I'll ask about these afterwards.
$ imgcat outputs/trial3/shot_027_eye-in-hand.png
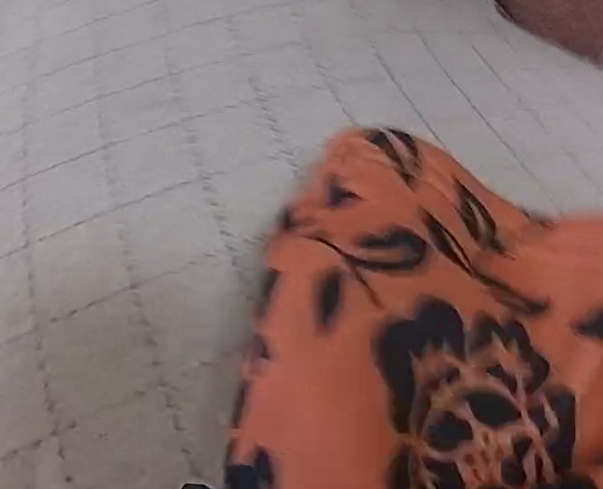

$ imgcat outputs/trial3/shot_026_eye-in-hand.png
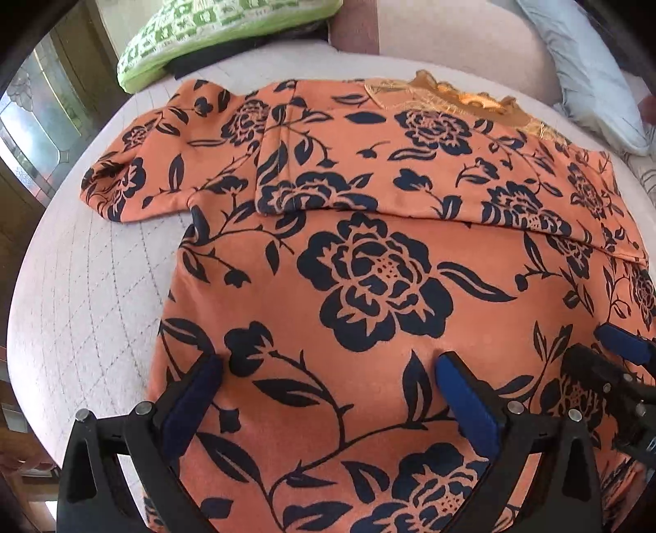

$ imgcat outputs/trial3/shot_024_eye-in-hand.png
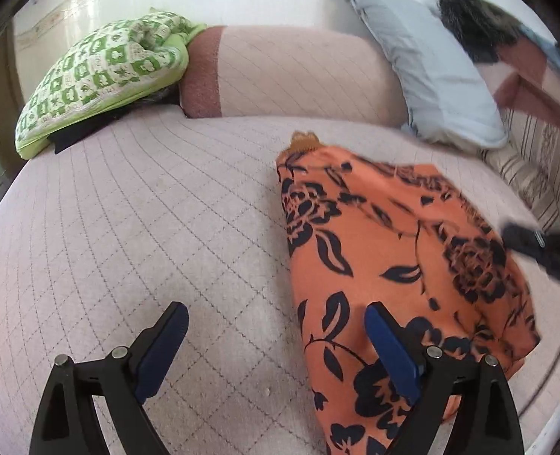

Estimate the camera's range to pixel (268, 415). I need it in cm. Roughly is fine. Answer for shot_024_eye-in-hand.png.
12 centimetres, roughly.
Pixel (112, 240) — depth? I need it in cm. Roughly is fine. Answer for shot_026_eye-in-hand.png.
Pixel (112, 240) sits about 18 centimetres away.
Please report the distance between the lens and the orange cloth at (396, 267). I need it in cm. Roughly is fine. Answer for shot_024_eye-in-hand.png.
14 centimetres or so.
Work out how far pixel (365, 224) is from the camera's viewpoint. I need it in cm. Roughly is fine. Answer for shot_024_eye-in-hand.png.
About 17 centimetres from the camera.
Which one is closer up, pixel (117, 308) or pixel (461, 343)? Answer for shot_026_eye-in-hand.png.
It's pixel (461, 343).
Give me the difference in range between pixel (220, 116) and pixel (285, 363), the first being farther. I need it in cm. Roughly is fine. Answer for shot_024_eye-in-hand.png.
Roughly 31 centimetres.
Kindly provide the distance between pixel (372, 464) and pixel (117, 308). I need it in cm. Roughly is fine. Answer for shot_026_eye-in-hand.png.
Around 22 centimetres.
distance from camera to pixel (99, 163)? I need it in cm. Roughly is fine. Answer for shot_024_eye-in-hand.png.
31 centimetres or so.
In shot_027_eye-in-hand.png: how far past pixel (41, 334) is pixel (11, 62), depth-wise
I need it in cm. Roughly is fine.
Roughly 10 centimetres farther from the camera.
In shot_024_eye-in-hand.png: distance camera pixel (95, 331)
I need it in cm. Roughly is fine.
I'd say 14 centimetres.
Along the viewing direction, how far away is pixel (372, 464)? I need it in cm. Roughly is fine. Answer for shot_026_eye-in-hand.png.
10 centimetres or so.
